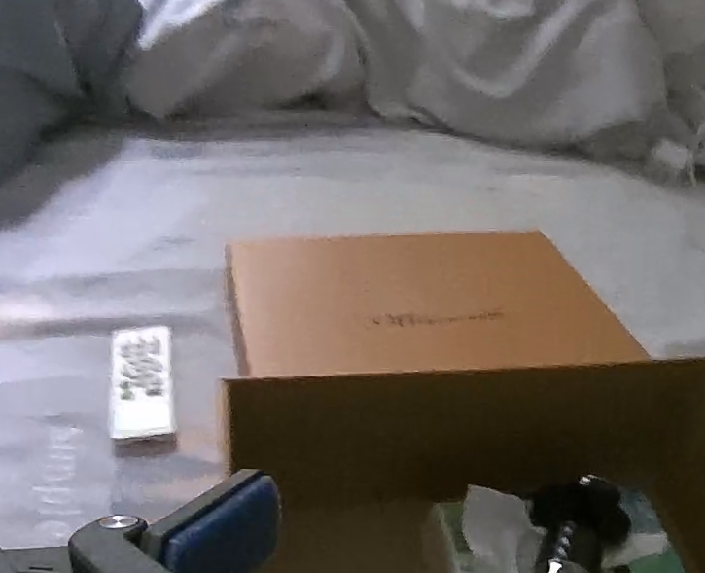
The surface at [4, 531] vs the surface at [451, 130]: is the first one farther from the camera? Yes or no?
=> No
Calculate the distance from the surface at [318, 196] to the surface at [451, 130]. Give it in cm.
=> Approximately 27.0 cm.
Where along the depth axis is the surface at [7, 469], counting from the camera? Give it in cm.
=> The depth is 42.4 cm.
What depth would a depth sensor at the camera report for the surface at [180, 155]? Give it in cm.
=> About 84.1 cm from the camera.
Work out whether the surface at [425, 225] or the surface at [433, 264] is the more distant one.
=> I'd go with the surface at [425, 225].
